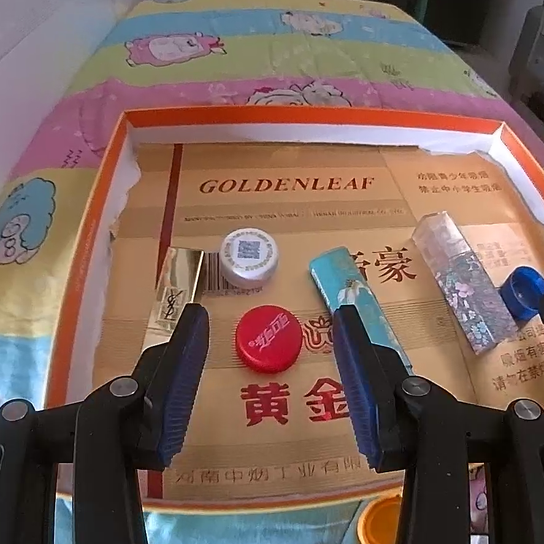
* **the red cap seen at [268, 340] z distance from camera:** 15 cm
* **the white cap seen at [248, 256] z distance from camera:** 18 cm
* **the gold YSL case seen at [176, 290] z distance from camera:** 16 cm
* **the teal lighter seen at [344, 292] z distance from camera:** 17 cm
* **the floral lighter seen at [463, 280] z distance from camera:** 17 cm
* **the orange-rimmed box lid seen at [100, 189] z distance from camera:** 19 cm
